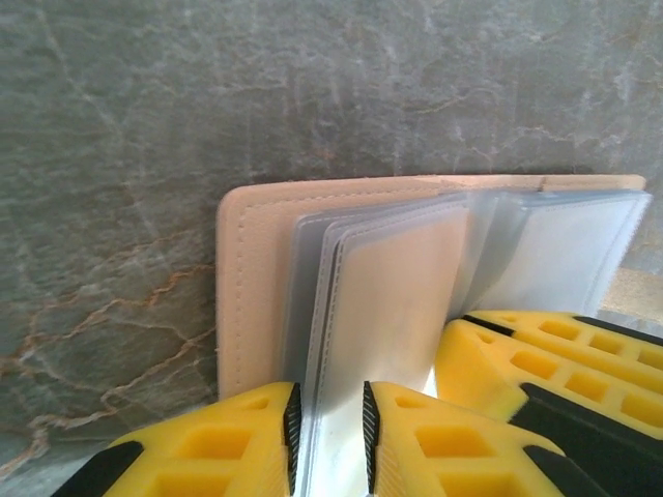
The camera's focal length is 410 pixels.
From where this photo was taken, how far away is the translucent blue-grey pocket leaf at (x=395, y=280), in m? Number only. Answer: 0.100
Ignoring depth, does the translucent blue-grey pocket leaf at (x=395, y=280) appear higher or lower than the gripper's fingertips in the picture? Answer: higher
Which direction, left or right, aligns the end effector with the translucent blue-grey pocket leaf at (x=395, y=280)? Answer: right
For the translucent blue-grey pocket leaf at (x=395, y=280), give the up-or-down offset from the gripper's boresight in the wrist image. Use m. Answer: 0.022 up
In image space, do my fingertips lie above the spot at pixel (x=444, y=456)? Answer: yes
